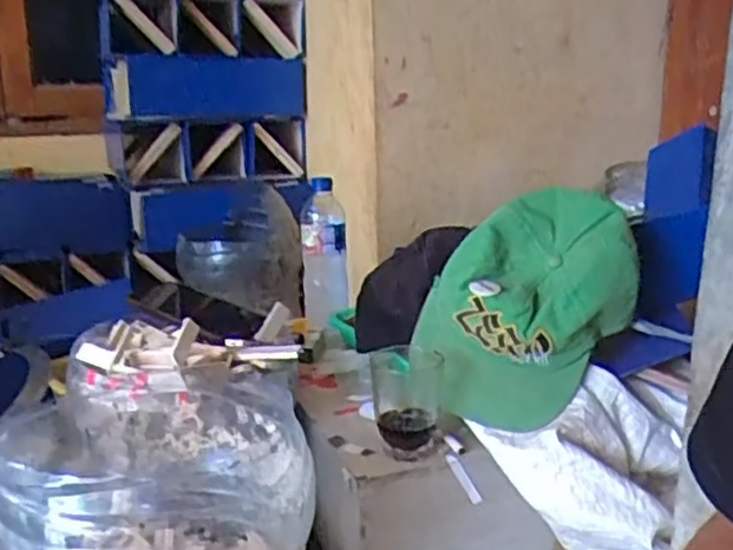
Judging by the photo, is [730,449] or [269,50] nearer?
[730,449]

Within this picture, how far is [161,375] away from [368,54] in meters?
0.90

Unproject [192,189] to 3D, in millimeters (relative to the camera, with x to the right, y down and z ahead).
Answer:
(-320, -158, 1386)

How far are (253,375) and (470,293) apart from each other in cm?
23.8

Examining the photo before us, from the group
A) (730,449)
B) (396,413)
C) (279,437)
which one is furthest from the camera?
(396,413)

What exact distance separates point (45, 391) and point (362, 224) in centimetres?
57.4

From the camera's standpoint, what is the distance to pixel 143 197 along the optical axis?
1371mm

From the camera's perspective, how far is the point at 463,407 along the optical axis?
0.74m

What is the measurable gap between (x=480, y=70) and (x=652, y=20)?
0.34 metres

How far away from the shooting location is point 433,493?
0.73 meters

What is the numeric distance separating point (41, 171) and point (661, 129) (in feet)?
4.15

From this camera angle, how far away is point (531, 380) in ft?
2.45

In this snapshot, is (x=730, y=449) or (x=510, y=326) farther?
(x=510, y=326)

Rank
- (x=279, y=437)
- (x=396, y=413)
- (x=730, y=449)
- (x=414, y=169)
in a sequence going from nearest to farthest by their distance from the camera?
(x=730, y=449), (x=279, y=437), (x=396, y=413), (x=414, y=169)

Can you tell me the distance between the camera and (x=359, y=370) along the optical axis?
928mm

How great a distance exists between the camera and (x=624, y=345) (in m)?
0.77

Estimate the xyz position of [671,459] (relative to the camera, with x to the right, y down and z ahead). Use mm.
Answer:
(313, 190, 772)

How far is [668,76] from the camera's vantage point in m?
1.42

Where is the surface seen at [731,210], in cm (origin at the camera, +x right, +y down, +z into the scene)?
(27.0, -4.8, 55.6)

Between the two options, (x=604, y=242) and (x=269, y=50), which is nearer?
(x=604, y=242)

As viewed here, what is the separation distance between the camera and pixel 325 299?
1.17 meters

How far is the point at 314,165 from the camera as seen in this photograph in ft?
5.34

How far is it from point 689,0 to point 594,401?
953mm
